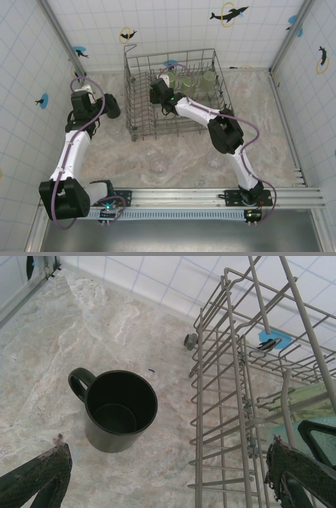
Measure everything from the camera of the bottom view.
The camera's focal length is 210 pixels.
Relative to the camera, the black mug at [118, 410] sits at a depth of 31.8 cm.
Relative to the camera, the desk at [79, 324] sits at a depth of 37.8 cm.
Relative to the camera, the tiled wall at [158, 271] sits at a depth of 44.7 cm.
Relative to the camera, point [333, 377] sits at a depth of 53.9 cm.
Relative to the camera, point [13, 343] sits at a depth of 31.8 cm.
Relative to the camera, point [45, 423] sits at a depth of 28.0 cm.
